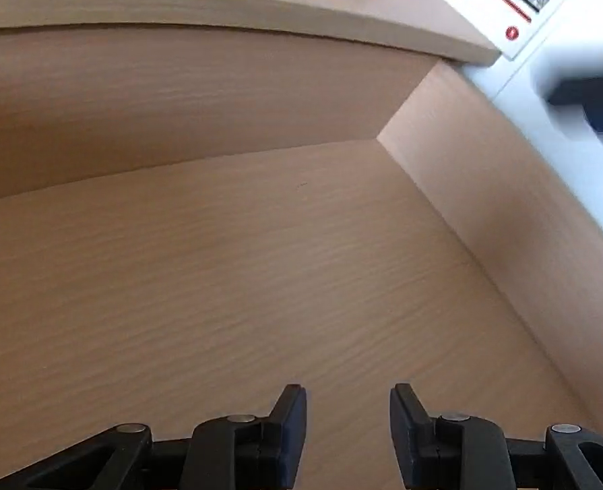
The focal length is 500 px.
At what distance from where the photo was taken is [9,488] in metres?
0.066

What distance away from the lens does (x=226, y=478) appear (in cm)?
7.7

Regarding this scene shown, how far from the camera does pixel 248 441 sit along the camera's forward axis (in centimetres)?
9.9

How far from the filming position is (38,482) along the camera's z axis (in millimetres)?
72

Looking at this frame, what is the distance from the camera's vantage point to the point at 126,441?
0.088 metres

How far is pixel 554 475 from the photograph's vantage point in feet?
0.255

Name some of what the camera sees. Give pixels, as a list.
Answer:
- open drawer (142, 260)

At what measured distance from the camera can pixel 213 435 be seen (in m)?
0.092
